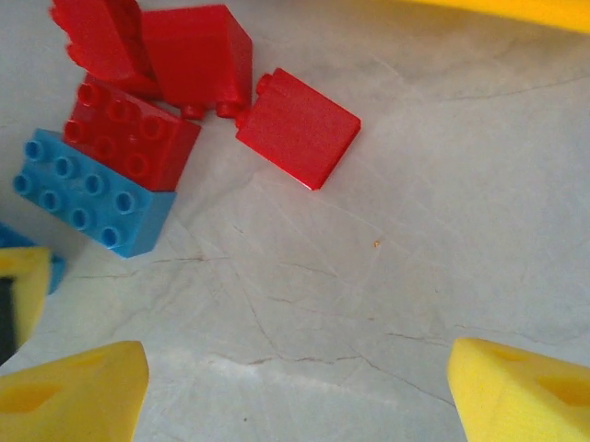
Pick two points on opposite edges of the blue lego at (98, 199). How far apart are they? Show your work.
True span ≈ 6.5 cm
Edges: (25, 162), (161, 231)
Apparent span = sqrt((161 - 25)^2 + (231 - 162)^2) = 153 px
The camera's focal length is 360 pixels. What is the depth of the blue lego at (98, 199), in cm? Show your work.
Distance from the camera = focal length * true span / apparent span = 360 * 6.5 / 153 = 15.3 cm
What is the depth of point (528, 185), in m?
0.136
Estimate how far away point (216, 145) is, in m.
0.160
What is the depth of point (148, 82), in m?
0.140
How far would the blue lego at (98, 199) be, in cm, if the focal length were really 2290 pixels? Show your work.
Distance from the camera = focal length * true span / apparent span = 2290 * 6.5 / 153 = 97.3 cm
